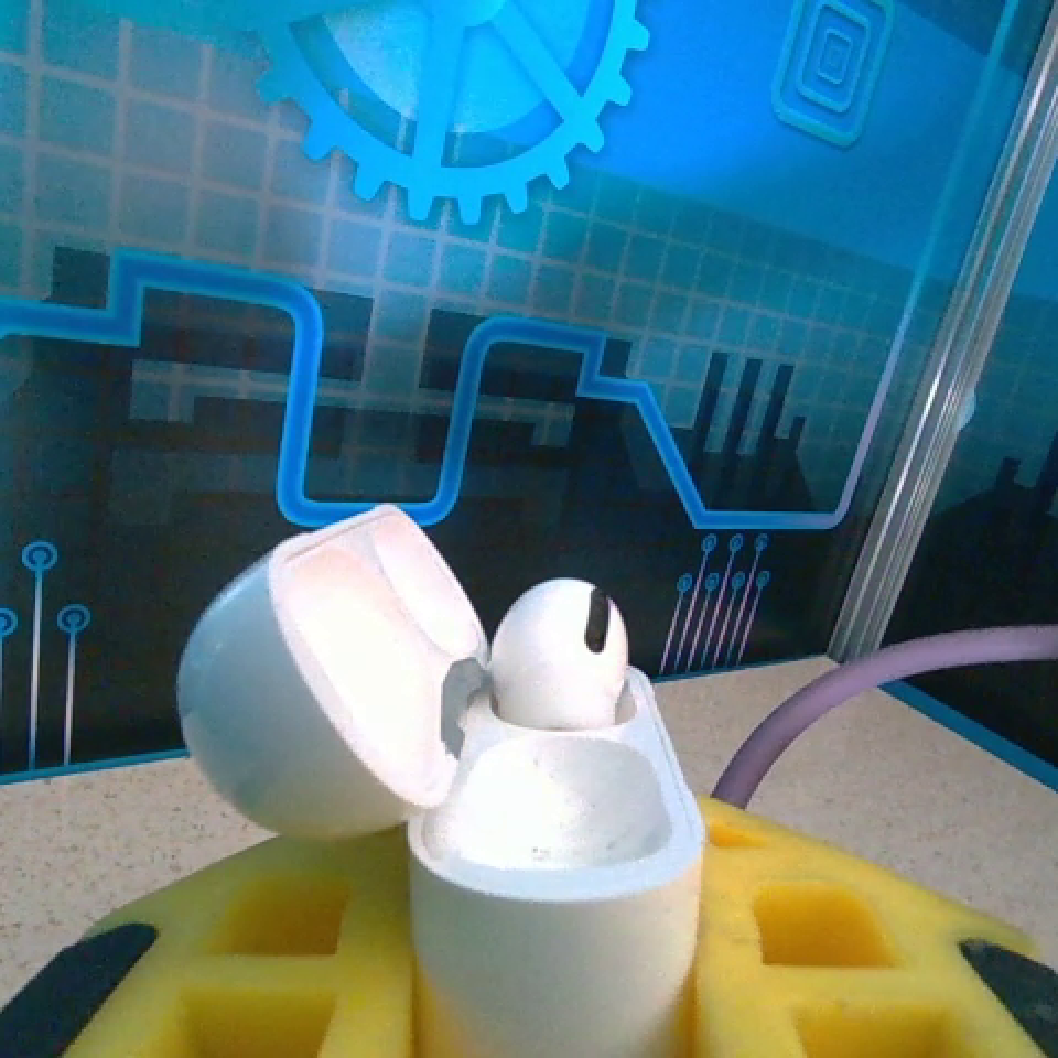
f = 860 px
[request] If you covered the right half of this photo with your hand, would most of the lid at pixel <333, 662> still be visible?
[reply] Yes.
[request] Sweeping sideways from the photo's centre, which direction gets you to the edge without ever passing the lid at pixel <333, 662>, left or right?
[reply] Right.
